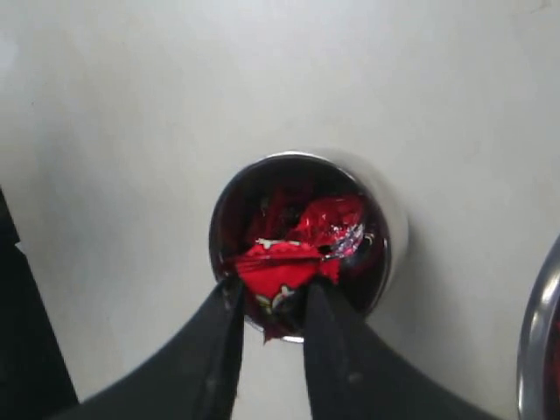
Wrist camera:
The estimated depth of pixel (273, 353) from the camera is two hundred thirty-seven millimetres.
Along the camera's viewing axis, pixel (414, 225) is two hundred eleven millimetres out.
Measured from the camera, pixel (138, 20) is two hundred sixty millimetres away.
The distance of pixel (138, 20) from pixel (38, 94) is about eighty-eight millimetres.
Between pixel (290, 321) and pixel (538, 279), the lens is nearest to pixel (290, 321).
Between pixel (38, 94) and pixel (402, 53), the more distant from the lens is pixel (38, 94).
